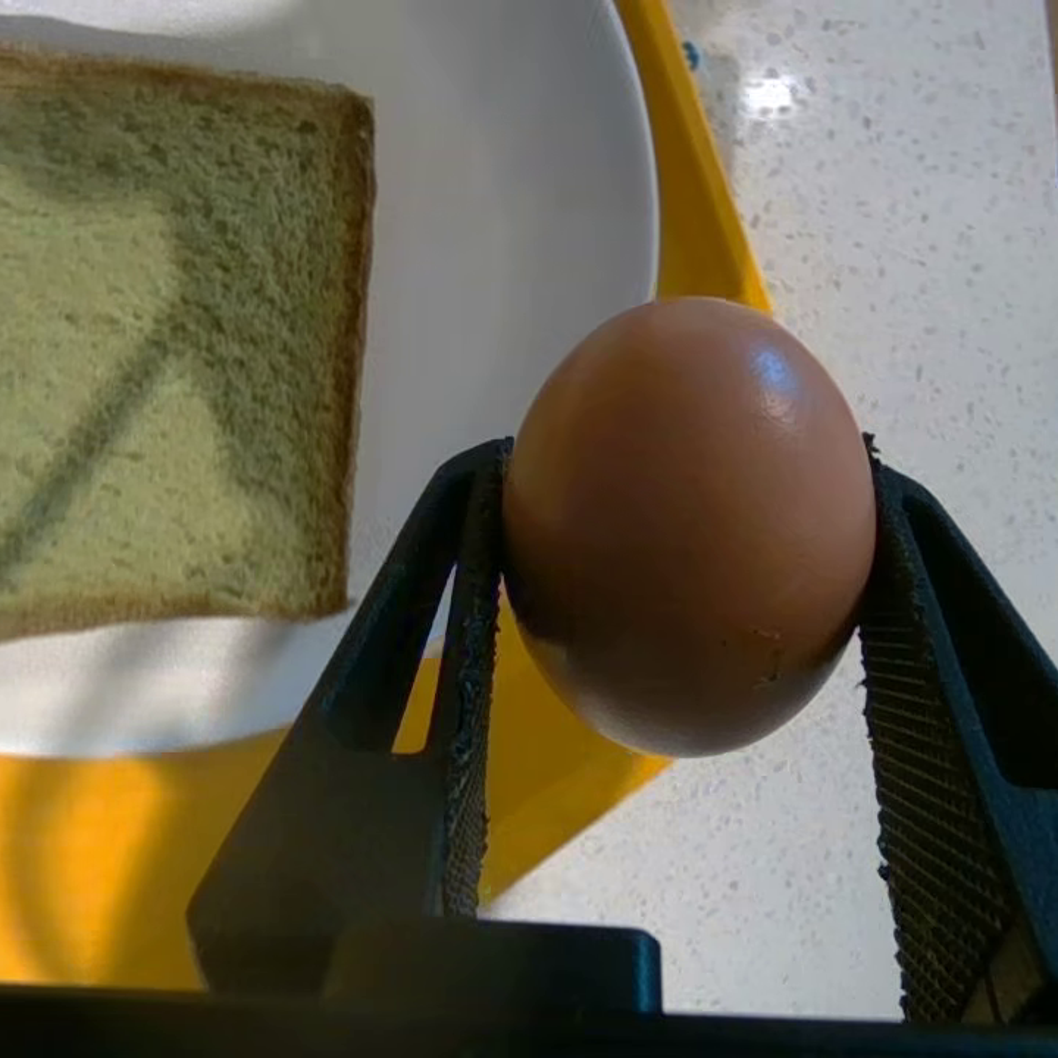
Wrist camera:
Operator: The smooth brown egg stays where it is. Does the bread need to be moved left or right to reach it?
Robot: right
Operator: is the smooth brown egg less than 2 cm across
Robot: nope
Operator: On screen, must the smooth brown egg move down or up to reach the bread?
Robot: up
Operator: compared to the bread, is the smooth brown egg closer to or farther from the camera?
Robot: closer
